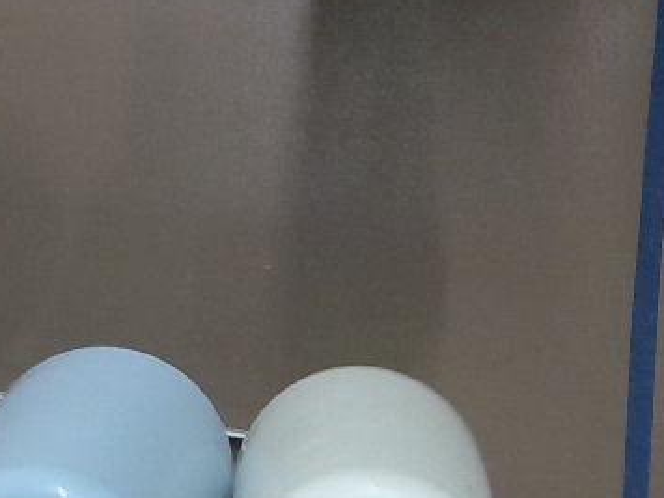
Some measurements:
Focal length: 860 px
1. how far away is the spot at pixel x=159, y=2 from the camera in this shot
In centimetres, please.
36 centimetres.
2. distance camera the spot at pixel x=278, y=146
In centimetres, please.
35 centimetres.
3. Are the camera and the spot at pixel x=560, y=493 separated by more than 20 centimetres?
Yes.
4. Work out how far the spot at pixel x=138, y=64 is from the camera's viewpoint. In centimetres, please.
35 centimetres.
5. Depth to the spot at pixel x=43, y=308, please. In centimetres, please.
34 centimetres.
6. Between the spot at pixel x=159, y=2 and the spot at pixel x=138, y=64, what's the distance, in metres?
0.03 metres.
